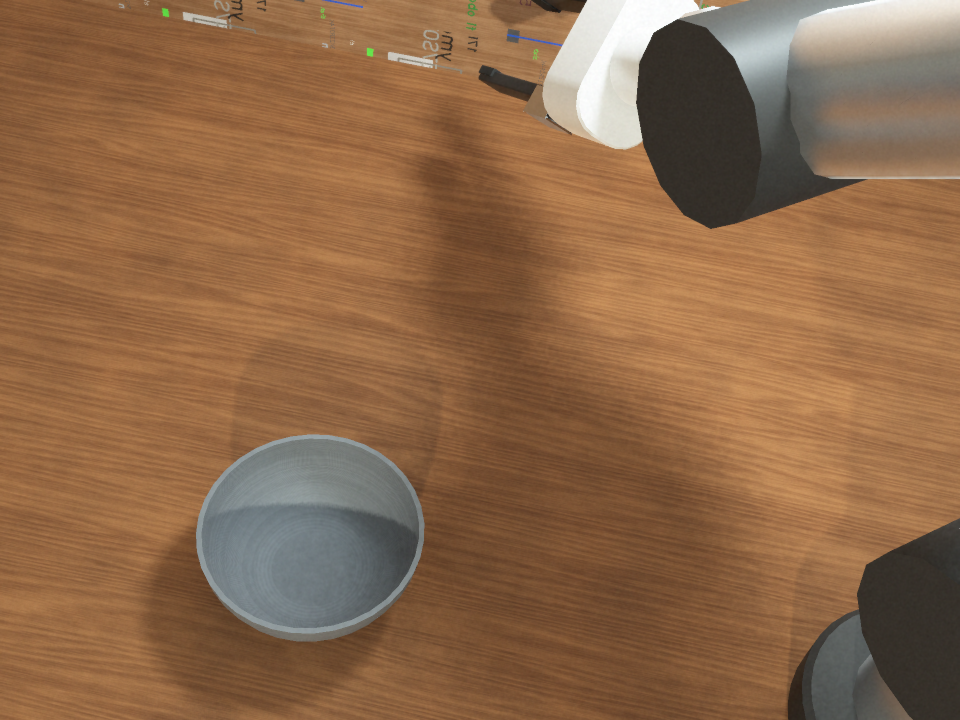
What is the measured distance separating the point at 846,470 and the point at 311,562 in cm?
35.4

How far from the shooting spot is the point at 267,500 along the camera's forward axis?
0.71 metres

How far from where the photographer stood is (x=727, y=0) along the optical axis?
897 millimetres

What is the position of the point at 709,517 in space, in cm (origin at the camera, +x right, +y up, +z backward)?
(14.6, -10.0, -75.3)

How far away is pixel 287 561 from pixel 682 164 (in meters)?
0.33

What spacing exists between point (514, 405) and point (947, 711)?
34.3 cm

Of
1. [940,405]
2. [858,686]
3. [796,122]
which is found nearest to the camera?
[796,122]

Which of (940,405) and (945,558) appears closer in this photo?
(945,558)

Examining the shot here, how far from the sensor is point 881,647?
0.57 meters

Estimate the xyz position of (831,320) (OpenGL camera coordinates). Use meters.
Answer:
(0.256, 0.029, -0.864)

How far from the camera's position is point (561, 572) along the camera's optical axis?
0.72 meters

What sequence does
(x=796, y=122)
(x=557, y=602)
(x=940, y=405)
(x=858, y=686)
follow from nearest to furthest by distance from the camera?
(x=796, y=122) < (x=858, y=686) < (x=557, y=602) < (x=940, y=405)

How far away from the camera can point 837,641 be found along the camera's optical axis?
0.67 m

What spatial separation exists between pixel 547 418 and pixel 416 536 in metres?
0.15

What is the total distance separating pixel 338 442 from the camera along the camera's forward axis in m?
0.70

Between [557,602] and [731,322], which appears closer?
[557,602]

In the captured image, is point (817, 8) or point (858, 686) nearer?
point (817, 8)

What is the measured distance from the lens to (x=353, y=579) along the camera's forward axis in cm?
70.1

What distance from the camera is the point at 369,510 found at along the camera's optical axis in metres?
0.72

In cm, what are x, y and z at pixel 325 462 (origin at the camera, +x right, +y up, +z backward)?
(-9.3, -6.2, -71.6)

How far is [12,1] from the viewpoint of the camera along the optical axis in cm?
100.9

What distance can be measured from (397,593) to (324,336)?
230 mm

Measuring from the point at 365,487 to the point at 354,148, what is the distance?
327 millimetres
